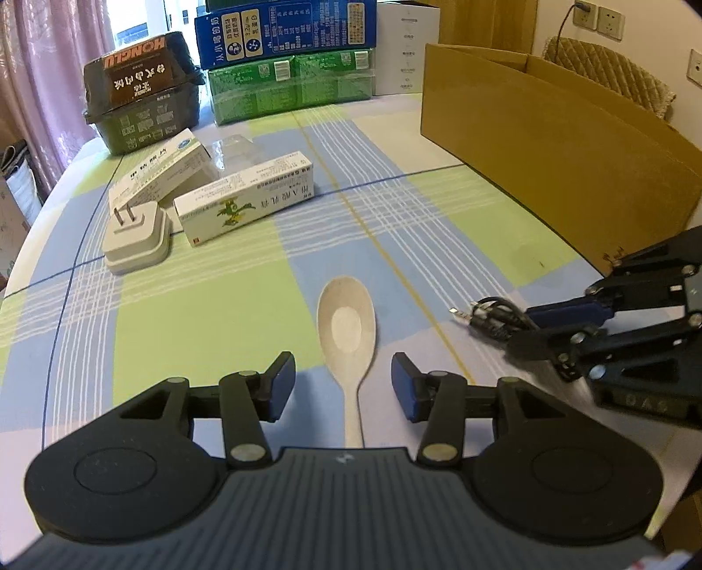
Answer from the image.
closer one? the point at (x=444, y=368) / the big open cardboard box at (x=562, y=154) Answer: The point at (x=444, y=368)
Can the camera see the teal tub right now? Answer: No
If I drew a straight line from the point at (x=438, y=202) to the point at (x=87, y=187), how long would it be? Answer: Around 18.5 inches
